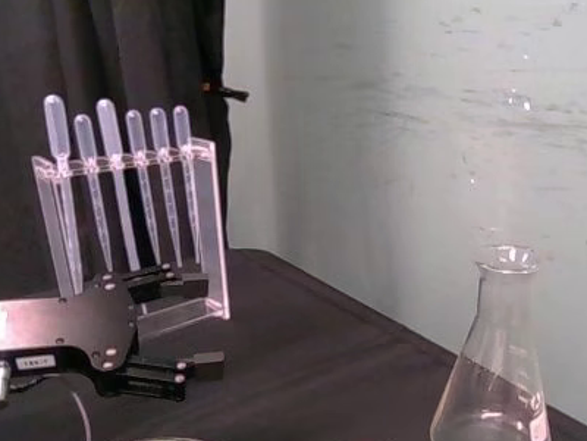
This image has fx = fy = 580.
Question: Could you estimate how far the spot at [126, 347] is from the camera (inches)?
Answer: 13.9

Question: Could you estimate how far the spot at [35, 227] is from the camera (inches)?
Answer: 45.5

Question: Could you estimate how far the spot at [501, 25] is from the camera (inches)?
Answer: 29.6

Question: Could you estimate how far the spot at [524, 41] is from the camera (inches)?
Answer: 28.5

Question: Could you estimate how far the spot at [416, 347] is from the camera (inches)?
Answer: 21.7

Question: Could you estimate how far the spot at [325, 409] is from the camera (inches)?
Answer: 18.4

